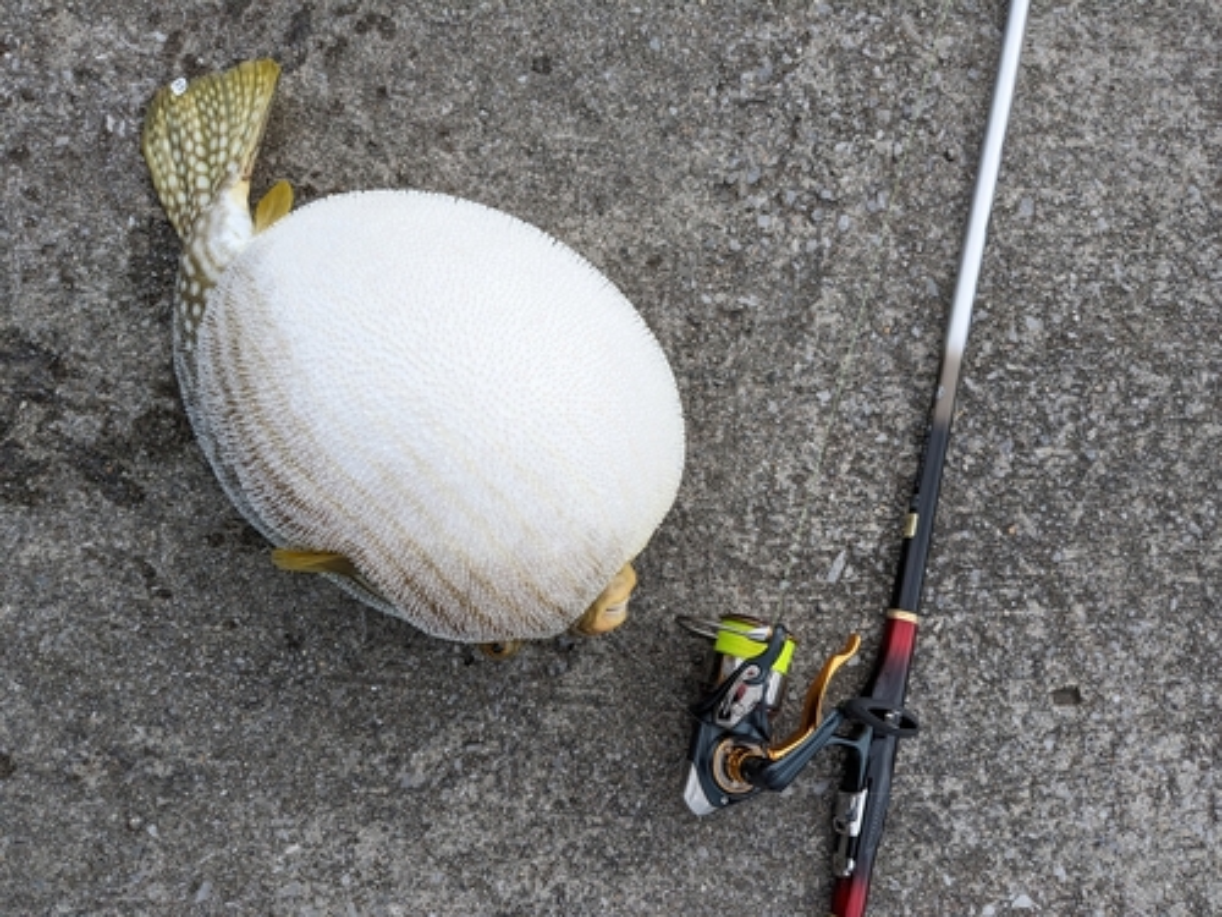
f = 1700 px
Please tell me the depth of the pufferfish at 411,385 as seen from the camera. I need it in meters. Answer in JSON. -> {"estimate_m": 0.751}
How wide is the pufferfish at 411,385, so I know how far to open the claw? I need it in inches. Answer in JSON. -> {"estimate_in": 7.7}
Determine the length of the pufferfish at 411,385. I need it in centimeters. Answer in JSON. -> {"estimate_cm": 30.3}
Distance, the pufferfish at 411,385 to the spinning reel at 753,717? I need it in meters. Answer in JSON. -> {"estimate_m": 0.287}
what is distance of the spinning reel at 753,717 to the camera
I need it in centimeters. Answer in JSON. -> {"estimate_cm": 91.2}
